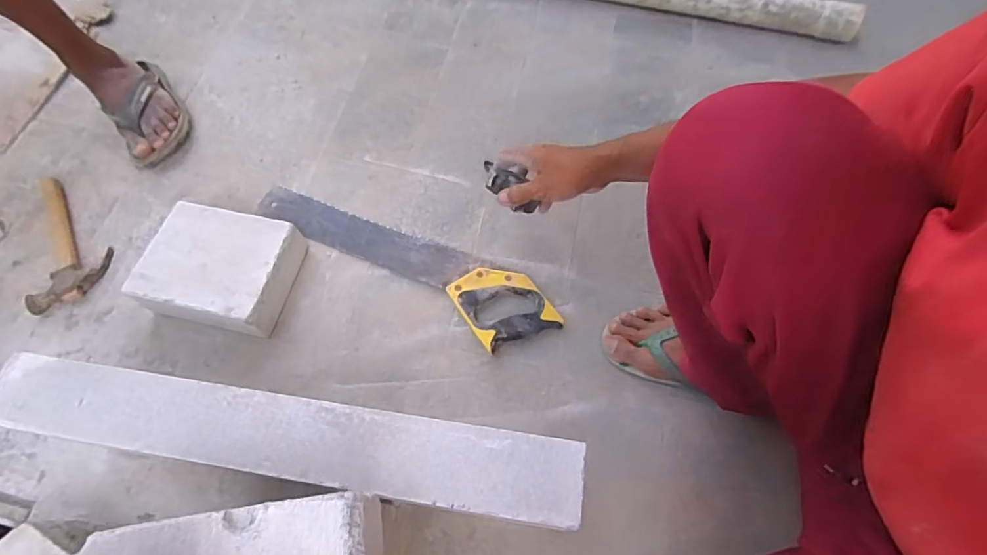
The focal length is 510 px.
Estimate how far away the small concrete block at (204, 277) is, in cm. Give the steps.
Opposite edges: (143, 252), (292, 288)
True span ≈ 22.6 cm
Span in the image = √((292 - 143)² + (288 - 252)²) = 153 px
Distance = focal length · true span / span in the image = 510 · 22.6 / 153 = 75.3 cm
